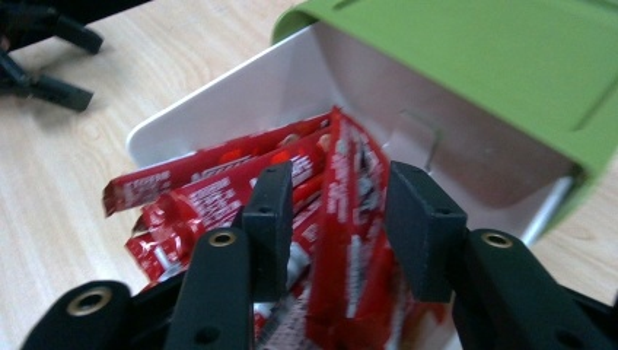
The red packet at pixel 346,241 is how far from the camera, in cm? Roughly 12.2 cm.
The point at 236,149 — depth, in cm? Looks like 16.7 cm.
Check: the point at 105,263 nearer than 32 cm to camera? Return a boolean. True
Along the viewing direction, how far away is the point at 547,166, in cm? Estimated at 13.0 cm.
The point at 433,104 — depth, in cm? I'd say 16.4 cm.
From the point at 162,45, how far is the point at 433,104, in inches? The distance is about 12.8 in.
